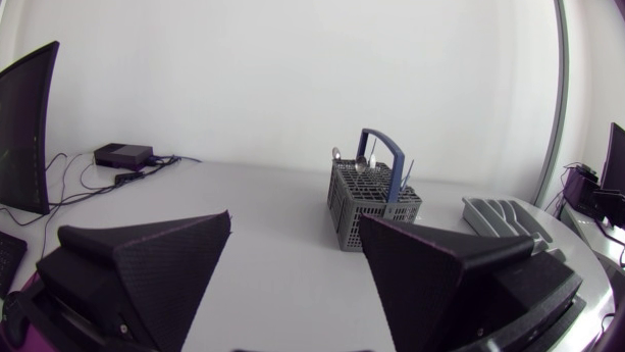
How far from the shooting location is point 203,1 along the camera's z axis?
1.806 ft

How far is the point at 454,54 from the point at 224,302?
0.99 meters

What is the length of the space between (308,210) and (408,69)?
0.57m

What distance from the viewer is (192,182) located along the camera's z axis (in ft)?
2.04

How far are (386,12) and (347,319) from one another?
0.84 m

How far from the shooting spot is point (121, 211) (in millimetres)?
417

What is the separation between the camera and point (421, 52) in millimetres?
661

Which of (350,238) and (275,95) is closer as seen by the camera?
(350,238)

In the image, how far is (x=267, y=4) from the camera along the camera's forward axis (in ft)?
1.90

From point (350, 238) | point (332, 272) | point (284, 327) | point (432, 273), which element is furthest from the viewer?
point (350, 238)

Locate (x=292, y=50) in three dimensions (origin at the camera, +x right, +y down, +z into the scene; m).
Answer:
(-0.062, -0.394, 0.650)

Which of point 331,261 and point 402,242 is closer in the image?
point 402,242

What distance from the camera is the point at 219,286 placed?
0.32 m

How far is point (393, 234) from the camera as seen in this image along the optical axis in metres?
0.07

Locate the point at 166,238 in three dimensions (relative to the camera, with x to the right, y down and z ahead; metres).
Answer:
(-0.042, 0.019, 0.056)

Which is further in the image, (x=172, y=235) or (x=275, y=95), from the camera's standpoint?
(x=275, y=95)

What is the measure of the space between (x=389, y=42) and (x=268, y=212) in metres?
0.65

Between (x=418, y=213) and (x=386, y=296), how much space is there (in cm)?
60.4

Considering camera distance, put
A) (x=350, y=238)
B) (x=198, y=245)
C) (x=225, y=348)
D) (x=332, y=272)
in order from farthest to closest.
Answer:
1. (x=350, y=238)
2. (x=332, y=272)
3. (x=225, y=348)
4. (x=198, y=245)

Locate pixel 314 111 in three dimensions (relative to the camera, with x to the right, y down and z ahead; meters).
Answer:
(0.008, -0.209, 0.734)

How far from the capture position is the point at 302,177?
2.488ft

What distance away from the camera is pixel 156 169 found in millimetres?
639

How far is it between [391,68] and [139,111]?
94.5cm
